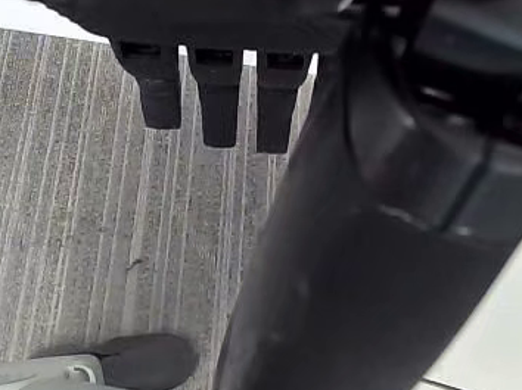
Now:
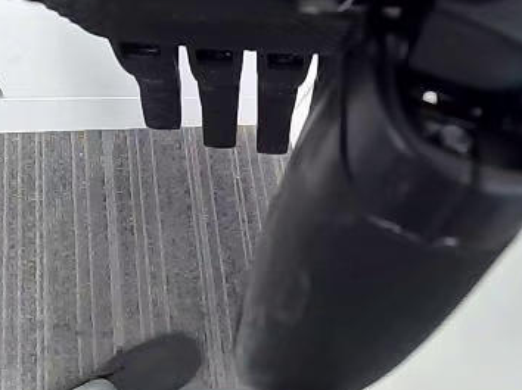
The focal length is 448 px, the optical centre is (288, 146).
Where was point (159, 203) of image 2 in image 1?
[194, 130]
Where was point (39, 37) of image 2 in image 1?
out of view
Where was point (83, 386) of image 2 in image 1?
[96, 278]
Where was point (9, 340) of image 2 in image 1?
[39, 223]
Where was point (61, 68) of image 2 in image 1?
out of view
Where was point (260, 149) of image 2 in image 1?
on the gripper
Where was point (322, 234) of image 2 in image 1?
on the gripper
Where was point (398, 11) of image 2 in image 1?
on the gripper
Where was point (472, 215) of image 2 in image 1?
on the gripper
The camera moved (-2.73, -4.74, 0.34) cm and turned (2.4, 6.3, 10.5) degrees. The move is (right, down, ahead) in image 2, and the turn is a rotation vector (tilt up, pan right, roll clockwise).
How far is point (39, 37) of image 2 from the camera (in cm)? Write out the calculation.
In image 1: out of view, so can't triangulate
Depth by eye ~ 48.0 cm
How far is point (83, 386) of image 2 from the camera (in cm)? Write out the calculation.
In image 1: (96, 278)
Lens distortion: small
With the camera's turn undone = (96, 278) rotated by (-2.4, -6.3, -10.5) degrees = (63, 346)
Parallax in y = 346 - 386 = -40 px
Pixels from centre = 346 - 146 = 200 px
Depth = (focal length * move down - pixels from centre * move ahead) / parallax = (448 * (-4.74) - 200 * 0.34) / (-40) = (-2123.52 - 68) / (-40) = -2191.52 / (-40) = 54.8 cm
